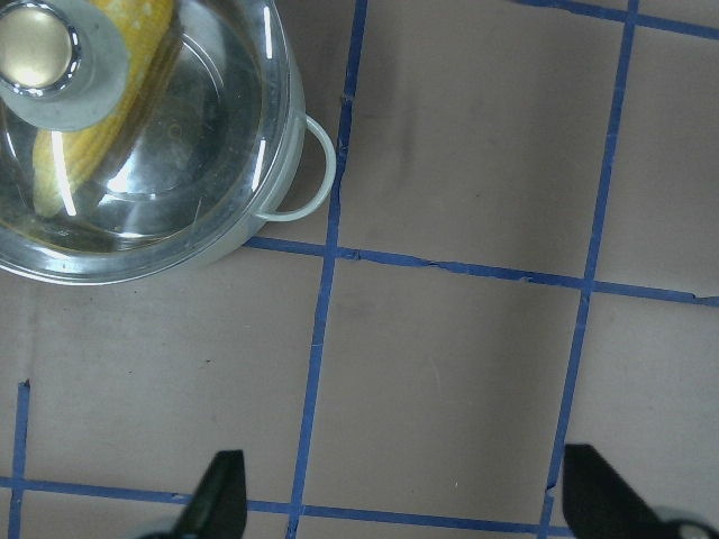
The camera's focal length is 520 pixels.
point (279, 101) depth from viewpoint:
0.32 m
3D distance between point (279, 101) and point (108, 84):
0.09 m
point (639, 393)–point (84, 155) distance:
0.51 m
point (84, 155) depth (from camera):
0.35 m
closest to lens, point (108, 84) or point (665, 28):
Point (108, 84)
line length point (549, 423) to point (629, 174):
0.24 m
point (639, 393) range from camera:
0.49 m
